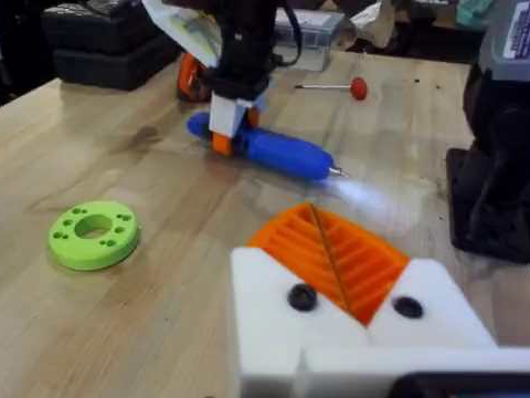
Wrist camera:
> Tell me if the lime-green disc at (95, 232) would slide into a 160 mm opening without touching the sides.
yes
